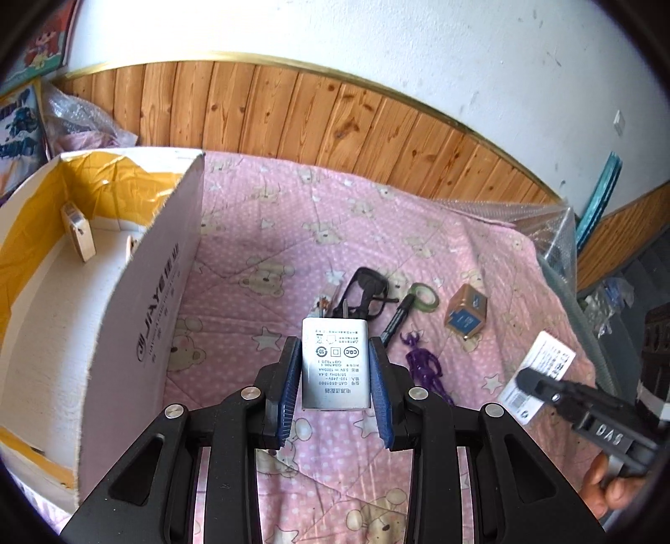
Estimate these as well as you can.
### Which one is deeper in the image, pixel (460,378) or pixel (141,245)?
pixel (460,378)

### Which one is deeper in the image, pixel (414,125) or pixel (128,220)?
pixel (414,125)

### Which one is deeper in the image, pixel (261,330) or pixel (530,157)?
pixel (530,157)

